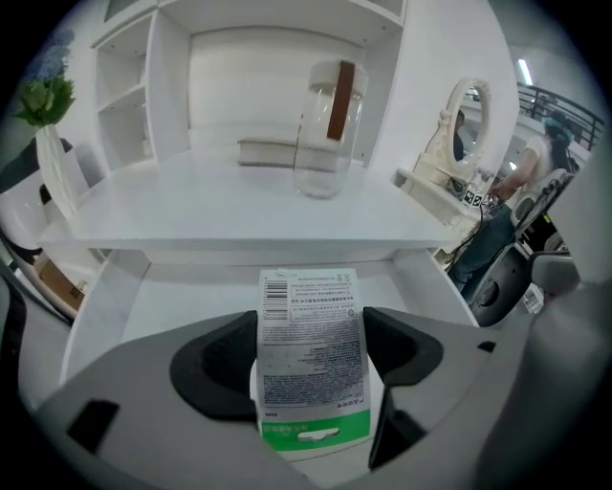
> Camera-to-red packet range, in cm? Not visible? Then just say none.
none
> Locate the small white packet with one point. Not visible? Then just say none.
column 312, row 335
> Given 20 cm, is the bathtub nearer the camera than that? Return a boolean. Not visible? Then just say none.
none
